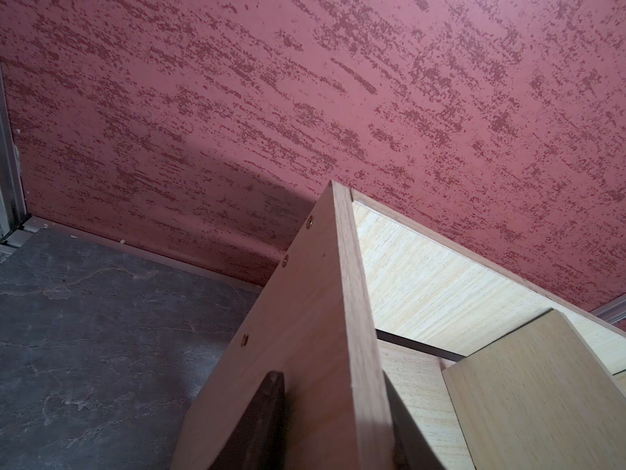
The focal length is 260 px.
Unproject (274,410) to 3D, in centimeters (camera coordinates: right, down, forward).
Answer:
(-1.1, 4.7, 7.7)

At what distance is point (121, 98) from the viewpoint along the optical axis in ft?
1.077

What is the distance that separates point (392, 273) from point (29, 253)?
48.5 cm

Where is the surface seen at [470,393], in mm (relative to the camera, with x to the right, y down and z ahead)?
(140, 131, 227)

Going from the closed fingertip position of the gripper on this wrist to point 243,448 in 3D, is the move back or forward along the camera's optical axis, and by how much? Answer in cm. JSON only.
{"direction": "back", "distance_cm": 3.3}

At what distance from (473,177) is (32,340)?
2.015 ft

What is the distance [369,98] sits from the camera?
1.069 ft

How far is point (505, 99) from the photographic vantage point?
323 mm

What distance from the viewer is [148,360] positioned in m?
0.363

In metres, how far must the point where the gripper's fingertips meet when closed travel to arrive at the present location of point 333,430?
0.031

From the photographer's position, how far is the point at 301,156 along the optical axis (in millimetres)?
376

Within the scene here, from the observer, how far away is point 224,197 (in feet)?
1.376

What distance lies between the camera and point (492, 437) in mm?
203

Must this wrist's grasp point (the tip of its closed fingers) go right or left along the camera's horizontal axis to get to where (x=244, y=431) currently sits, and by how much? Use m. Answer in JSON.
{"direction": "left", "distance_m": 0.022}

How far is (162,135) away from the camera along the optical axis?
35.7 cm

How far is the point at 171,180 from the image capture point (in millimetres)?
400

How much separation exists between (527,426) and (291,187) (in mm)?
354

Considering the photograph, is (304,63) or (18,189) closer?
(304,63)

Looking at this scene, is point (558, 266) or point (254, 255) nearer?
point (254, 255)

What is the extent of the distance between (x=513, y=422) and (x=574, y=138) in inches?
14.94

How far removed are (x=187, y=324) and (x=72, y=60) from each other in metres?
0.337

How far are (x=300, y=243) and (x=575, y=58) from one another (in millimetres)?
401

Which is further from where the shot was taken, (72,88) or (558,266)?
(558,266)

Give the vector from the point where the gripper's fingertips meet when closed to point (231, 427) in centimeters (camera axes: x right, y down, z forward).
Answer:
(-4.8, 4.7, 5.0)

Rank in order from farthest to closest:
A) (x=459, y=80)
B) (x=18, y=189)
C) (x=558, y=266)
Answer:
(x=558, y=266) > (x=18, y=189) > (x=459, y=80)

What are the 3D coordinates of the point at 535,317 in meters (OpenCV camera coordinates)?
(0.177, 0.062, 0.201)

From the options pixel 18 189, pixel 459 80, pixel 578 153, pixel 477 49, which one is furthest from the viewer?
pixel 18 189
